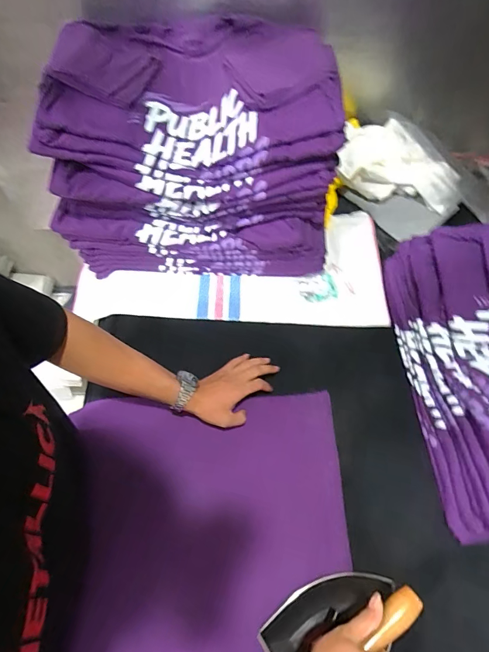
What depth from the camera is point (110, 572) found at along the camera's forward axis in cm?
52.5

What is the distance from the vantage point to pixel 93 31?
63.1 cm

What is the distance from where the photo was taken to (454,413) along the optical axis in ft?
2.078

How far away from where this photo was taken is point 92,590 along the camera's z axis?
50.7cm

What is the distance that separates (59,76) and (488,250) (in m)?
0.778

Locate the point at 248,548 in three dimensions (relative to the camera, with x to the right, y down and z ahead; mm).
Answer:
(6, 335, 549)

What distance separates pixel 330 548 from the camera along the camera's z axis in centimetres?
54.6

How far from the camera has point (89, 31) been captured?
2.060 ft

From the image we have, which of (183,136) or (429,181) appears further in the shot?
(429,181)

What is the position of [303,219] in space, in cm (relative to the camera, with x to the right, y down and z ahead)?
(11.8, -21.3, 73.3)

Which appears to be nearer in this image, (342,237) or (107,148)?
(107,148)

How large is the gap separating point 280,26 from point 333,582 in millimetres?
962

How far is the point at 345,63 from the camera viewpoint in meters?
0.899

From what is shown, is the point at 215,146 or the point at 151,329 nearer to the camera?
the point at 215,146

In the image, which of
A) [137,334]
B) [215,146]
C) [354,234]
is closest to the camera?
[215,146]

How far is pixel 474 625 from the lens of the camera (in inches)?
20.69

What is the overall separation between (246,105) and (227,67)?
12.1cm

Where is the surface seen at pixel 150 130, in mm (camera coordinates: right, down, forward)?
(-158, -329, 615)

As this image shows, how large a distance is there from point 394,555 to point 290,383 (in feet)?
1.108

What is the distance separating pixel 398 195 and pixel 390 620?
79.8 centimetres

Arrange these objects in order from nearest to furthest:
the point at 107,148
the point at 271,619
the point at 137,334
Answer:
the point at 271,619 → the point at 107,148 → the point at 137,334

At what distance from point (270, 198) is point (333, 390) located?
399 millimetres

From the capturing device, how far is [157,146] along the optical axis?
619 mm
